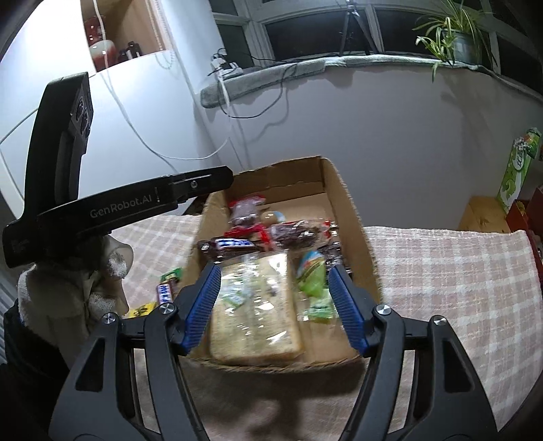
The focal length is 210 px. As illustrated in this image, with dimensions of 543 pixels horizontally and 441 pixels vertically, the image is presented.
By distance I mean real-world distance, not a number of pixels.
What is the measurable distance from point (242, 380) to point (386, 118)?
25.16 inches

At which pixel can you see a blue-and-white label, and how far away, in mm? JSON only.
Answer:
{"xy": [231, 245], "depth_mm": 224}

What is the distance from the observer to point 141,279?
0.288 metres

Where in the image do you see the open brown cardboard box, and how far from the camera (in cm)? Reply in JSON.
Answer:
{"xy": [343, 217], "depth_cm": 23.4}

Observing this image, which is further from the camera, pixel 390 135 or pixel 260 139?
pixel 260 139

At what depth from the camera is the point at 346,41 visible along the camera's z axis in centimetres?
42.1

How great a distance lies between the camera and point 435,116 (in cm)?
40.5

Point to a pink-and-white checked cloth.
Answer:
(451,271)

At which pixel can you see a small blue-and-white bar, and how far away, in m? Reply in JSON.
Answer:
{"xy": [165, 293], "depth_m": 0.229}

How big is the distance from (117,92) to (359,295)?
2.106 ft

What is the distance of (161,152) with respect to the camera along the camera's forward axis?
54.4 cm

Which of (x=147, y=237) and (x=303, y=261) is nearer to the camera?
(x=303, y=261)

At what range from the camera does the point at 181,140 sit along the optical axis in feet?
2.009

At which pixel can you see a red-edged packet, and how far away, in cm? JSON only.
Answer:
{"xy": [246, 207], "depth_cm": 28.0}

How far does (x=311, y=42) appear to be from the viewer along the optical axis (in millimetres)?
943

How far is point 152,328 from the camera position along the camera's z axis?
0.191 ft

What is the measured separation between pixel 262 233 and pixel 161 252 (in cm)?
21.0

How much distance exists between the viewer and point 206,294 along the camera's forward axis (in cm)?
8.7

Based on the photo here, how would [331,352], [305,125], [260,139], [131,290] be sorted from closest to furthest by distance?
1. [331,352]
2. [131,290]
3. [305,125]
4. [260,139]

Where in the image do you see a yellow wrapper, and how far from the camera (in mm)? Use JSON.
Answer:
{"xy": [143, 309], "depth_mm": 234}

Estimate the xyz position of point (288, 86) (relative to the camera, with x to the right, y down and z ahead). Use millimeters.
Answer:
(44, -366, 517)

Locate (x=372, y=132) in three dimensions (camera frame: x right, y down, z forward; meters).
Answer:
(0.286, -0.236, 0.522)

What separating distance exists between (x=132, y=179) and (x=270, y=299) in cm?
50.1
